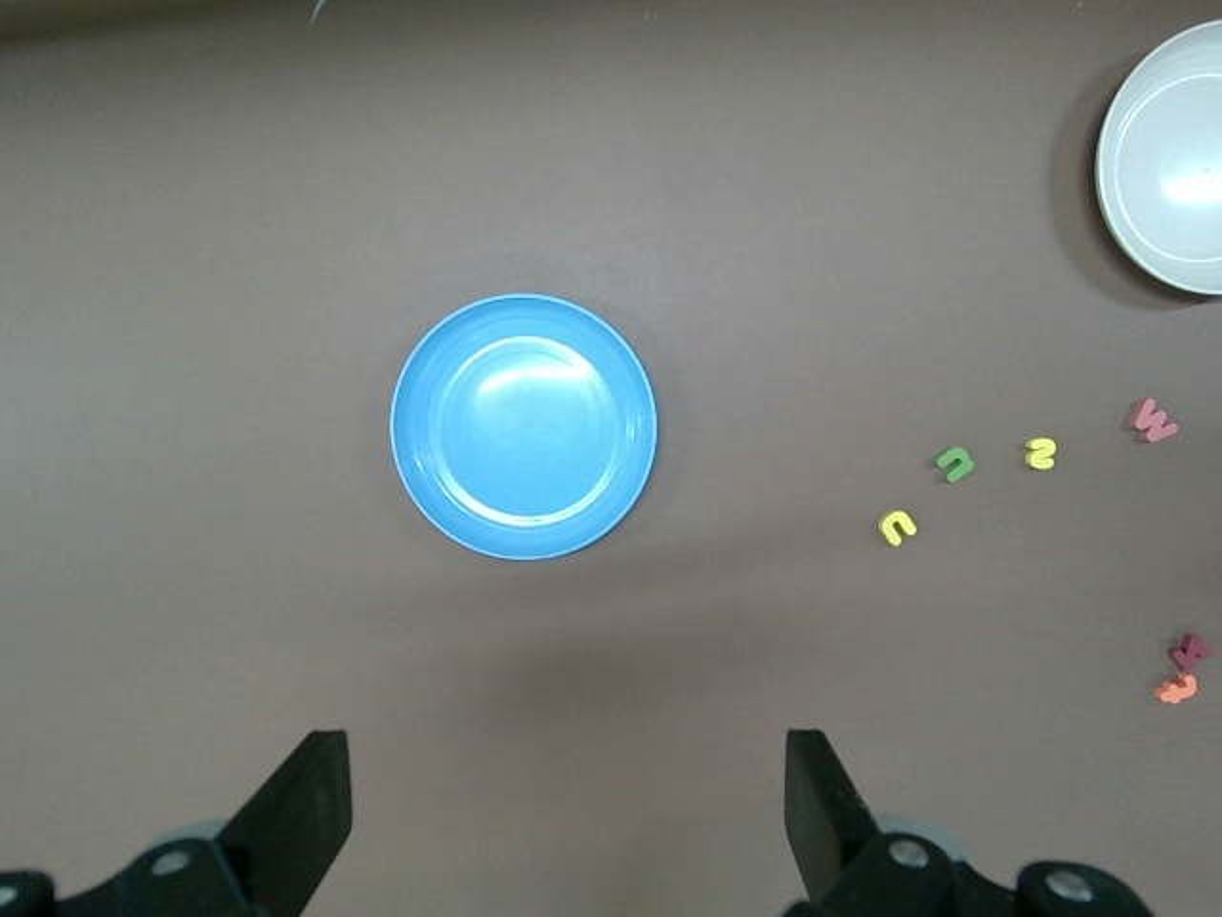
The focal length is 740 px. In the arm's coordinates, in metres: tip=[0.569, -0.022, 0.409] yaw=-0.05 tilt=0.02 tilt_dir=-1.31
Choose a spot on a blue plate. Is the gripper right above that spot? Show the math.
Blue plate: pixel (524, 415)
Going straight down, the gripper lands at: (600, 490)
Error right in the image ≈ -0.057 m
Error up in the image ≈ 0.058 m
Image right, in the arm's axes = (cos(yaw), sin(yaw)) = (cos(-0.05), sin(-0.05)) = (0.999, -0.050)
Image up, in the arm's axes = (-sin(yaw), cos(yaw)) = (0.050, 0.999)
Move = error right × image right + error up × image up = -0.057 × (0.999, -0.050) + 0.058 × (0.050, 0.999) = (-0.054, 0.061) m
New position = tip + move = (0.569, -0.022) + (-0.054, 0.061) = (0.515, 0.039) m
Length of the move = √((-0.054)² + 0.061²) = 0.081 m
Lined up (within 0.02 m)? 0.081 ≥ 0.02, so no
